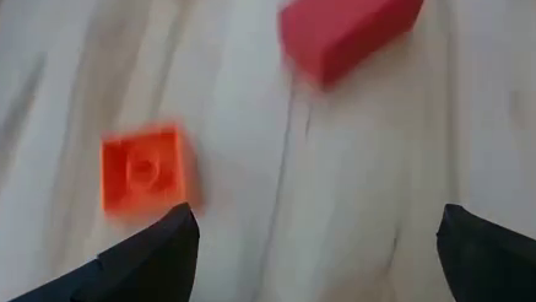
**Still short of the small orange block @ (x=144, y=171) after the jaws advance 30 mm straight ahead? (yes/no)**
yes

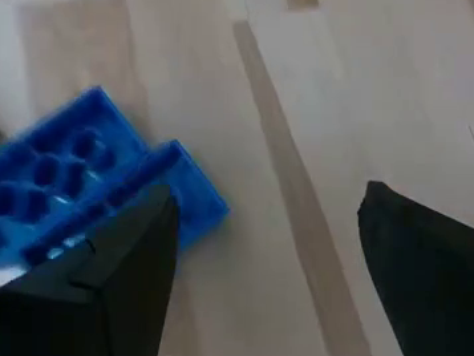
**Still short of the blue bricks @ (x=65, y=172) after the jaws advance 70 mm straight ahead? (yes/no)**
no

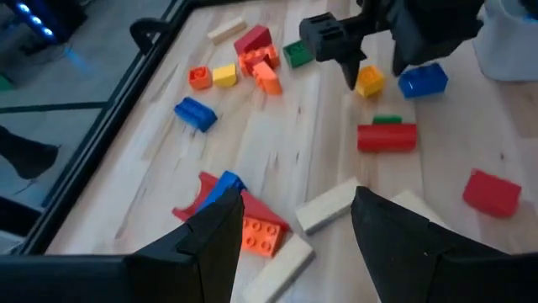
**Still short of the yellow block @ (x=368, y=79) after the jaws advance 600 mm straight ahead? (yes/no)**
no

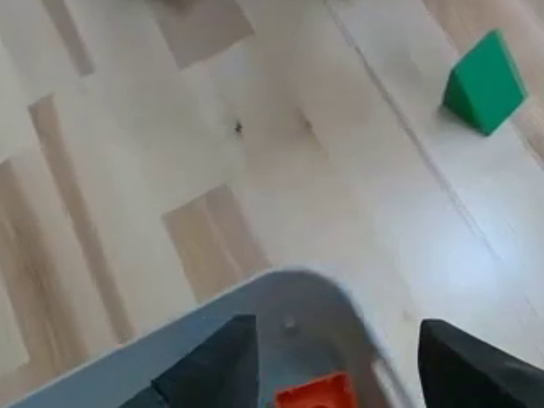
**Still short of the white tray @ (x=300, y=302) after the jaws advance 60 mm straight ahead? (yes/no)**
yes

